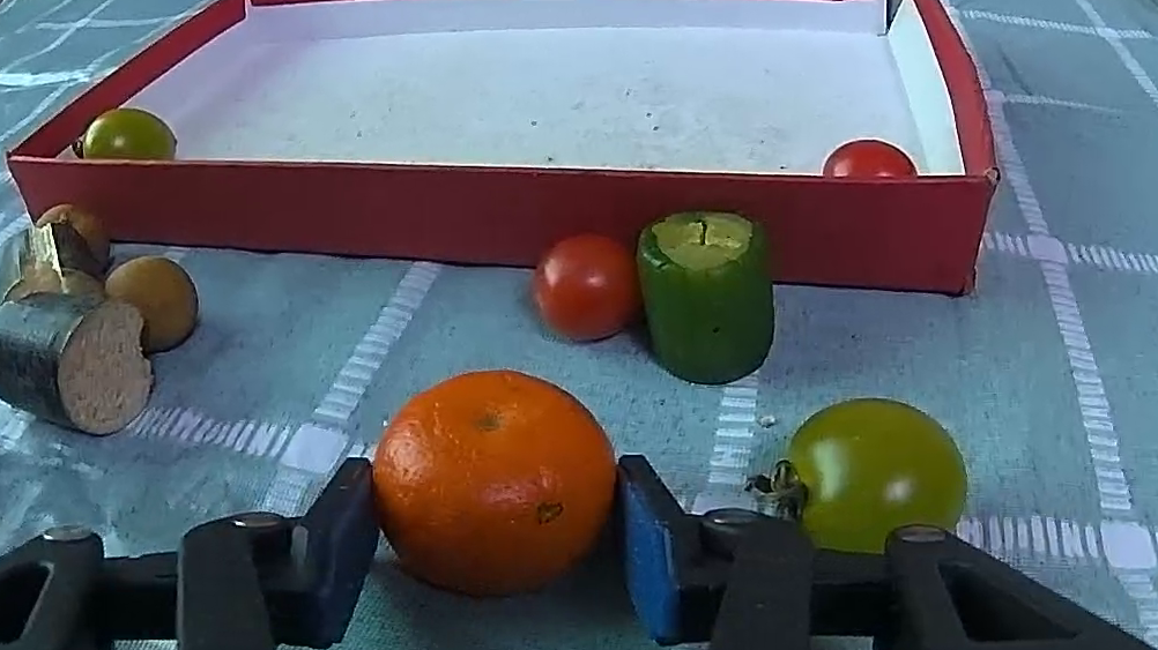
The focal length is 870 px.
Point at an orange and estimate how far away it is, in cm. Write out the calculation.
Position in the image: (496, 494)
Endpoints: (377, 498), (615, 466)
Size in the image = √((615 - 377)² + (498 - 466)²) = 240 px
Real size ≈ 3.7 cm
Distance from the camera = focal length · real size / size in the image = 870 · 3.7 / 240 = 13.4 cm
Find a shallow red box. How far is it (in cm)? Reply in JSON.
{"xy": [503, 207], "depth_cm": 22.2}
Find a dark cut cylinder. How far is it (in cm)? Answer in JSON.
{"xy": [71, 364], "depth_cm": 18.7}
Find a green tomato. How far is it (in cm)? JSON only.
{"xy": [130, 135], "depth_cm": 28.6}
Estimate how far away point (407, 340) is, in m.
0.220
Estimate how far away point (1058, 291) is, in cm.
20.0
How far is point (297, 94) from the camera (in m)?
0.358
